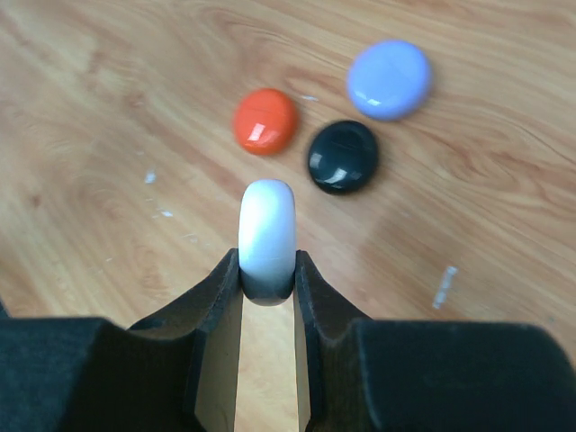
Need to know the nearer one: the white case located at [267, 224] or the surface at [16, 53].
The white case located at [267, 224] sits closer.
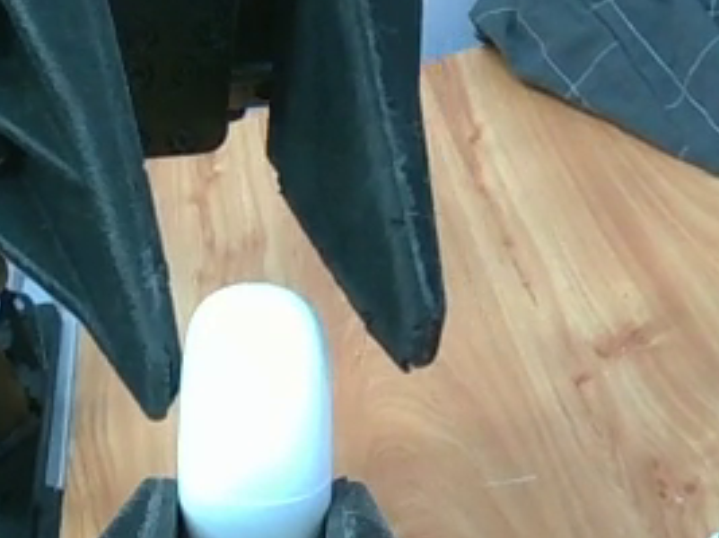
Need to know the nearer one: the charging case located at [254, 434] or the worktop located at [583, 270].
The charging case sits closer.
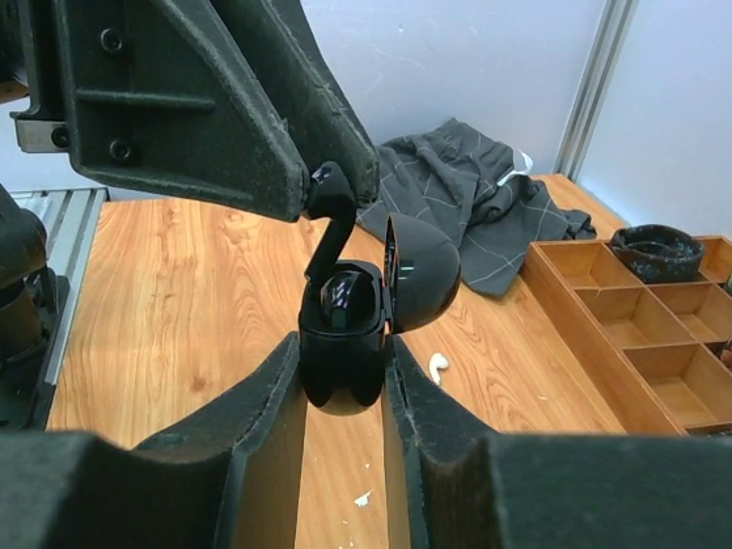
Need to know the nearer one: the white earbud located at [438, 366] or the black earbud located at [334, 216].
The black earbud sits closer.
